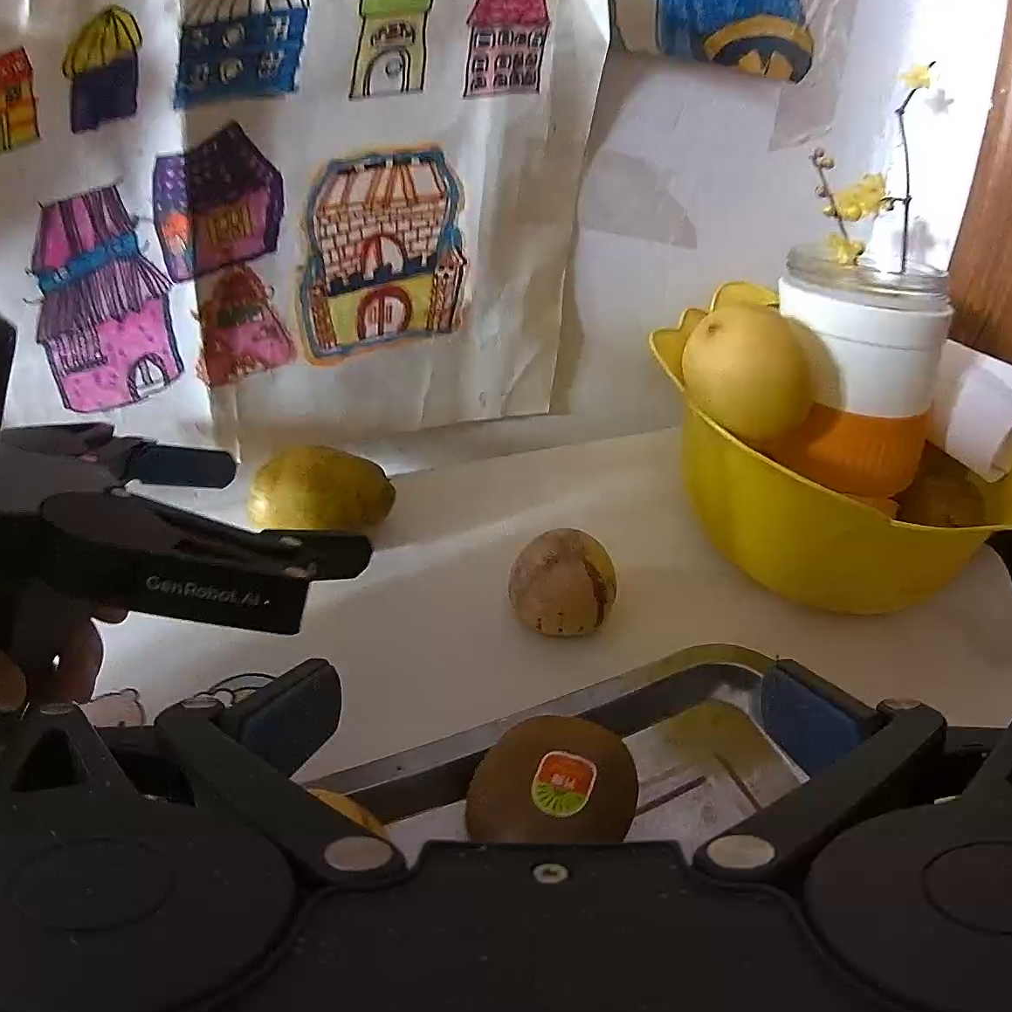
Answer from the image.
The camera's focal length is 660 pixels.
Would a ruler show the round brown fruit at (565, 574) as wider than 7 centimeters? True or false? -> false
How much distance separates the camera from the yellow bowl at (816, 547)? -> The depth is 26.2 centimeters.
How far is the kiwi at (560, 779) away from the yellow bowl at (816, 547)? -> ~14.8 centimeters
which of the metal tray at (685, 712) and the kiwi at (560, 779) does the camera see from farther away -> The metal tray is the more distant one.
